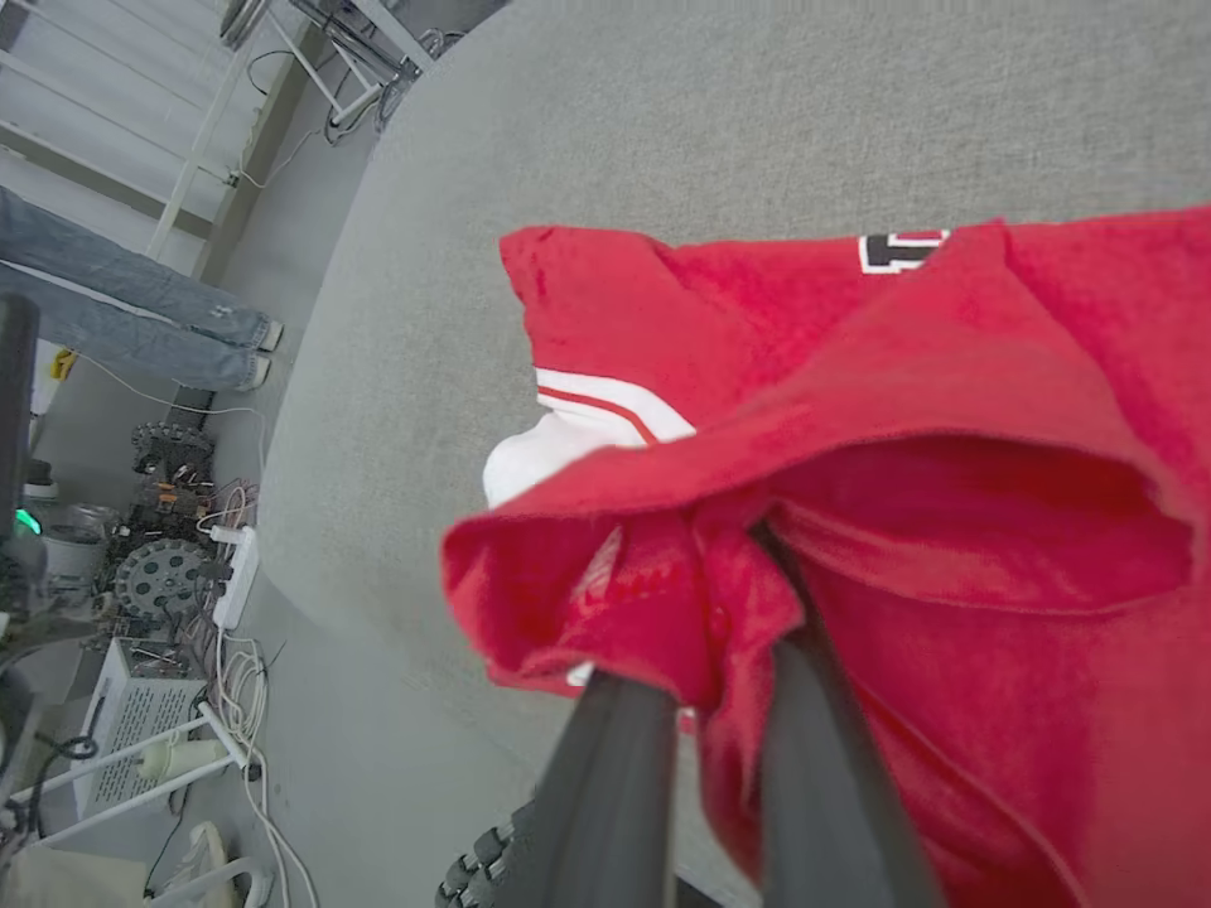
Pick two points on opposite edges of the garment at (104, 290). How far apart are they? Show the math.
Physical size ~ 29.5 cm
Opposite edges: (84, 352), (120, 246)
Apparent size = sqrt((120 - 84)**2 + (352 - 246)**2) = 112 px
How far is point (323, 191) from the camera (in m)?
2.293
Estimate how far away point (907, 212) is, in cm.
18.8
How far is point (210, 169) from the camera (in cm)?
279.8
